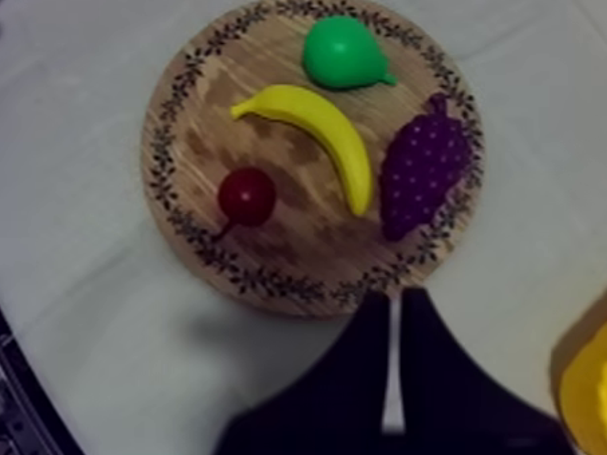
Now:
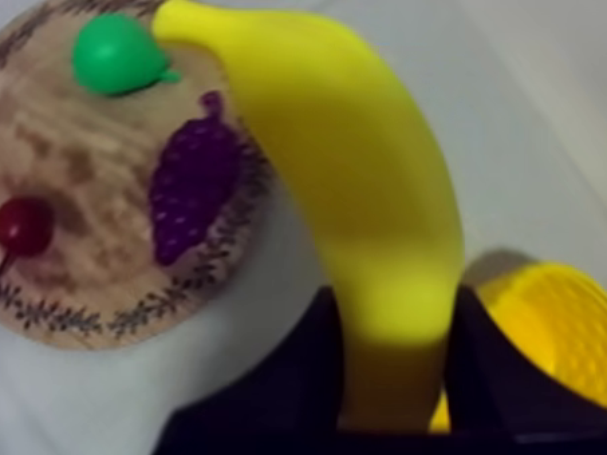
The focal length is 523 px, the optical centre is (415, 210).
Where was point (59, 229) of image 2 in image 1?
[280, 204]
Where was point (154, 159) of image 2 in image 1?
[379, 149]
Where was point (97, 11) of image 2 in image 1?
[312, 15]
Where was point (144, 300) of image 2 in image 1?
[368, 272]
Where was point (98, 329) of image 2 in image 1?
[320, 297]
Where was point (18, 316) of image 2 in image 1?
[233, 280]
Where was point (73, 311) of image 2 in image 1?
[293, 279]
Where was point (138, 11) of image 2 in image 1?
[356, 19]
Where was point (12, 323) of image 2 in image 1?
[225, 286]
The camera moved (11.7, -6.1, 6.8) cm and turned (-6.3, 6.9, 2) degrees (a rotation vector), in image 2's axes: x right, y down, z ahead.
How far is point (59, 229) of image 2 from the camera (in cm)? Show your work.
In image 1: (280, 204)
Lens distortion: too large to triangulate
Depth ≈ 34.2 cm
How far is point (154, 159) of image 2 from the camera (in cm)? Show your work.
In image 1: (379, 149)
Lens distortion: too large to triangulate
Depth ≈ 37.6 cm
